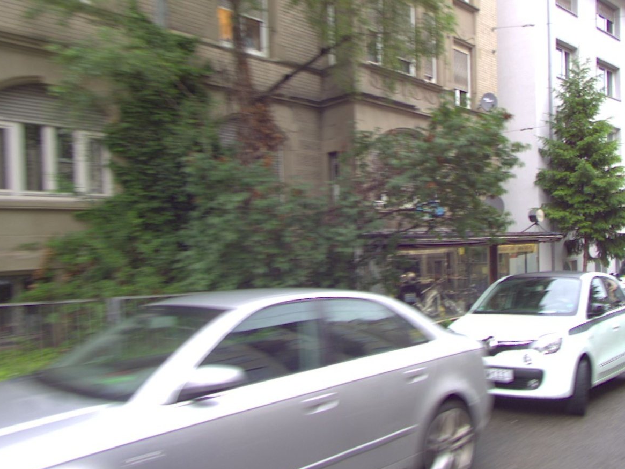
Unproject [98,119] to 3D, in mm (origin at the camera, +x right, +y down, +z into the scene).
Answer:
(-3148, -1616, 7965)

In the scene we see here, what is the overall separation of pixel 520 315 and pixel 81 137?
7.81m

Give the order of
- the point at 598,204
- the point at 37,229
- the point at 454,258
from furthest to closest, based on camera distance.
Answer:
the point at 598,204
the point at 454,258
the point at 37,229

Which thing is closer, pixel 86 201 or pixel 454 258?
pixel 86 201

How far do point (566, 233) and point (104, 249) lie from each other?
18074mm

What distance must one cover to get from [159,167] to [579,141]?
16613 millimetres

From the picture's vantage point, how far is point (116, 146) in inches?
381

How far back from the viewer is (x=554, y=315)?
5.96 m

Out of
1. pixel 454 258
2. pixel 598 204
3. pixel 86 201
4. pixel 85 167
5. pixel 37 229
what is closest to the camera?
pixel 86 201

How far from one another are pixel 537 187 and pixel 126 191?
1638cm

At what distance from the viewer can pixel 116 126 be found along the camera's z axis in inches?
382

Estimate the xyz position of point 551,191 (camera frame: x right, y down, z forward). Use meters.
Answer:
(9.47, -1.61, 20.97)

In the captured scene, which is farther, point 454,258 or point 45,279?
point 454,258

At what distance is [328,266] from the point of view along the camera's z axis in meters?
8.76

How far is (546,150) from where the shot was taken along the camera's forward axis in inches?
824

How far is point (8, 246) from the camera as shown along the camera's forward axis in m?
8.61

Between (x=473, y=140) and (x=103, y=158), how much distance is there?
6.51 meters

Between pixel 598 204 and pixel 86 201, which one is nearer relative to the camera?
pixel 86 201

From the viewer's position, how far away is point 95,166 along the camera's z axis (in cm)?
983

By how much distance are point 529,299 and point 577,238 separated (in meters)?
15.6

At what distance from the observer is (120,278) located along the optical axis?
30.3 ft

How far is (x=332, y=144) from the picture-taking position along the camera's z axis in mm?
12995

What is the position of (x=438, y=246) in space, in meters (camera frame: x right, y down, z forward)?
(3.06, 0.28, 12.85)
